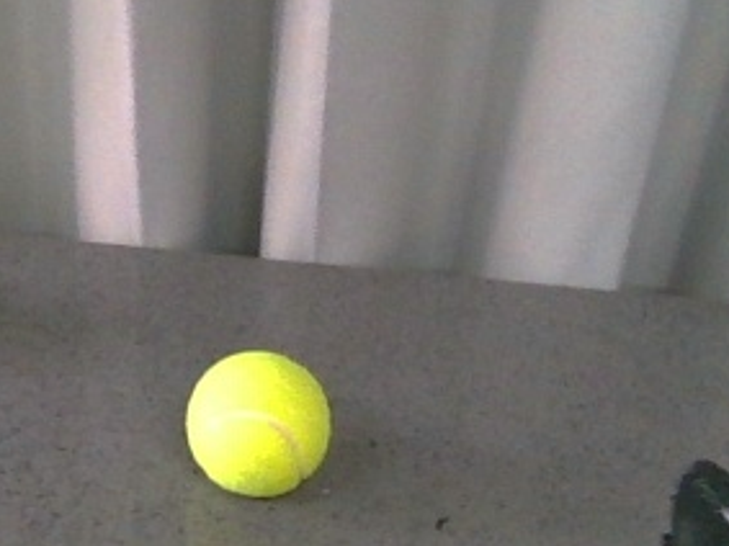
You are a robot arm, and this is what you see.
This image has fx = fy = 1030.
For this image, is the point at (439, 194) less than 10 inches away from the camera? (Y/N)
N
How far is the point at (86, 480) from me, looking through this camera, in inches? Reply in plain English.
The picture puts the point at (86, 480) at a depth of 18.9 inches.
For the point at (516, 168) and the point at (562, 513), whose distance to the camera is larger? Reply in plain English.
In this photo, of the point at (516, 168) and the point at (562, 513), the more distant one is the point at (516, 168).
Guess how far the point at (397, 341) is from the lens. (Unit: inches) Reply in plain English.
From the viewpoint of this photo, the point at (397, 341) is 24.1 inches away.
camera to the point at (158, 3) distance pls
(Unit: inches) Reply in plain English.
The distance from the camera to the point at (158, 3) is 23.1 inches.
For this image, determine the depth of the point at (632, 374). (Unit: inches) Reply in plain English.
Judging by eye, the point at (632, 374) is 24.2 inches from the camera.
